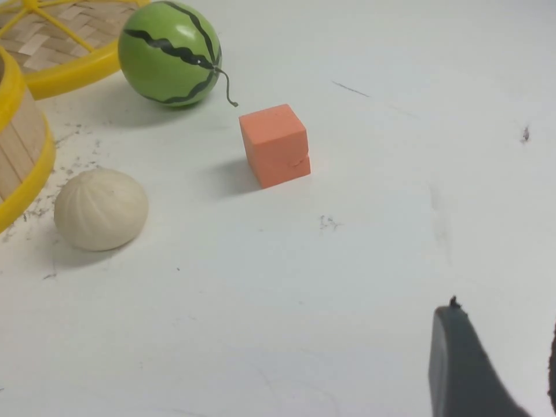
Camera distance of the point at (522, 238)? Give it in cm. 28.5 cm
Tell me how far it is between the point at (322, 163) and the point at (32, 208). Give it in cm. 19.6 cm
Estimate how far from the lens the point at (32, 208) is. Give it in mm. 359 mm
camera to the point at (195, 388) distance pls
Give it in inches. 9.6 in
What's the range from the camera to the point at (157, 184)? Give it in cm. 36.2 cm
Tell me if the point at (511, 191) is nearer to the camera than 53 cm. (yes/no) yes
